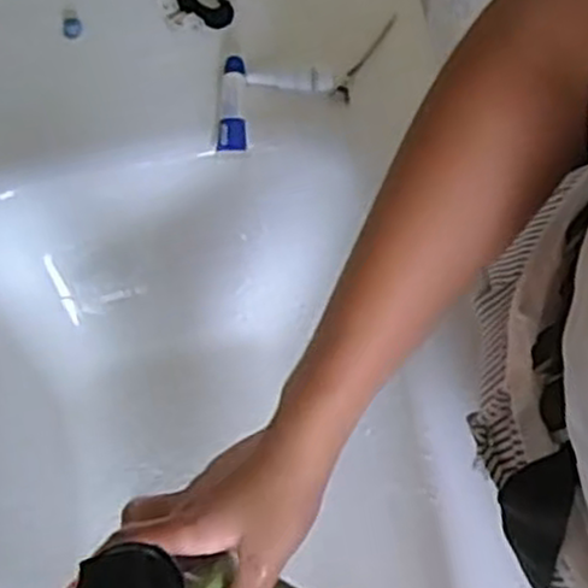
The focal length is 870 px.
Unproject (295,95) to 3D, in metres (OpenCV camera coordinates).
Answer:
(0.002, -0.138, 0.608)

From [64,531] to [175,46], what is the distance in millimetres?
355

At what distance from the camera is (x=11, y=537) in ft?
1.989

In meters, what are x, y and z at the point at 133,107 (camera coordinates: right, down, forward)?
(-0.114, -0.133, 0.629)

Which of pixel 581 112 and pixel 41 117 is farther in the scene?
pixel 41 117

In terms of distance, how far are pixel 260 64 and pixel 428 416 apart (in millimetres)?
274

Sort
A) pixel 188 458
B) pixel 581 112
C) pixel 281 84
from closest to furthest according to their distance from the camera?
pixel 581 112, pixel 281 84, pixel 188 458

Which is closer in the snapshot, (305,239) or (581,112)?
(581,112)

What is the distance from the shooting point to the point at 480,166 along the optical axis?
1.262 feet

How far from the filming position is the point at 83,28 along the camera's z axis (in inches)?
25.26

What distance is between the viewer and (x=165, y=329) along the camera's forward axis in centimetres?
68.3

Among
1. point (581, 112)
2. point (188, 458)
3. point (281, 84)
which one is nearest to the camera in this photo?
point (581, 112)

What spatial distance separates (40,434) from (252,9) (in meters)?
0.344

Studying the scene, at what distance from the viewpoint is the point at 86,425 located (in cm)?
66.1

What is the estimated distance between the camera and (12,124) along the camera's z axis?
62.8 cm

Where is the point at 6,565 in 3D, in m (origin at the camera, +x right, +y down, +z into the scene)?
(-0.192, 0.182, 0.598)

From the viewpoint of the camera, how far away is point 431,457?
54.2 centimetres

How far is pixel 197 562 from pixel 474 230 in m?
0.228

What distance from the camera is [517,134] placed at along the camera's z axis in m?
0.376

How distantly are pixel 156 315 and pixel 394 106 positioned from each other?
240mm

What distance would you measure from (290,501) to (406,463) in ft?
0.413

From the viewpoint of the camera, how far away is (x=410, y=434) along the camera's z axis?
549mm
